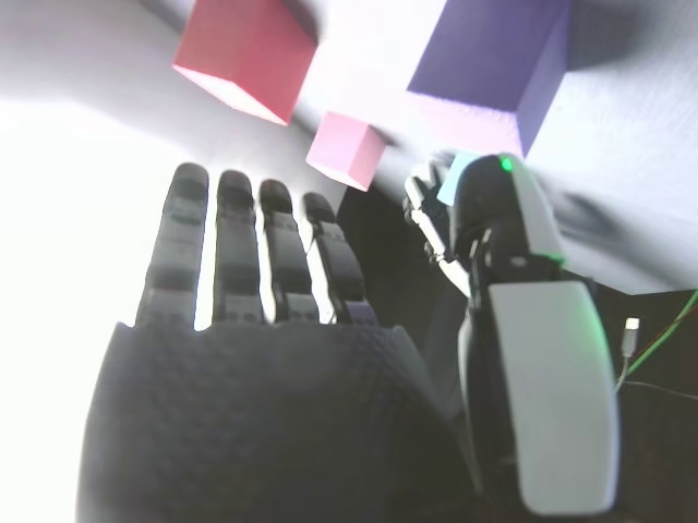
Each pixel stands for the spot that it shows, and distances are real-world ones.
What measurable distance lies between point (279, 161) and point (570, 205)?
406 millimetres

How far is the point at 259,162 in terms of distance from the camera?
513 millimetres

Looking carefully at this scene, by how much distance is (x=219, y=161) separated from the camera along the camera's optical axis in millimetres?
461

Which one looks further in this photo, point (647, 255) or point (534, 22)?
point (647, 255)

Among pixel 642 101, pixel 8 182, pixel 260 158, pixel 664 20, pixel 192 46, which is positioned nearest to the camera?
pixel 664 20

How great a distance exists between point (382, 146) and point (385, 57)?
0.212 m

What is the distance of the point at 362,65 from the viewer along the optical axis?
0.257 metres

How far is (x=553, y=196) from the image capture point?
0.341 meters

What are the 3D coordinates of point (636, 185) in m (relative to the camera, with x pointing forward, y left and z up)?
(0.238, -0.205, 0.068)

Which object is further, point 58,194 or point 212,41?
point 58,194

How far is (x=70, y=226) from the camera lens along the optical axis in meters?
0.358

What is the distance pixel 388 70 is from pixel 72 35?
293 millimetres

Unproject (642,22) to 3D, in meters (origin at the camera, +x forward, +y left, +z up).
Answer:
(0.117, -0.106, 0.094)

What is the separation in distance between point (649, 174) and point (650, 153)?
3.2 cm

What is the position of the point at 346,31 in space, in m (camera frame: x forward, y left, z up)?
(0.220, 0.003, 0.163)

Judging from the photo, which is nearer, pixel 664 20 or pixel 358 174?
pixel 664 20

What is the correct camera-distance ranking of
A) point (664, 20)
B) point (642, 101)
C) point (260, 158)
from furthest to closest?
point (260, 158)
point (642, 101)
point (664, 20)

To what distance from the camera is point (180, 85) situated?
1.258 feet

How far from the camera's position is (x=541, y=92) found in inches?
5.66

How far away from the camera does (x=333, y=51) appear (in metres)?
0.257

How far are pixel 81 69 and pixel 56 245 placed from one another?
0.587ft

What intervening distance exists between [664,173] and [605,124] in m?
0.059

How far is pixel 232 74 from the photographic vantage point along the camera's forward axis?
0.210 m
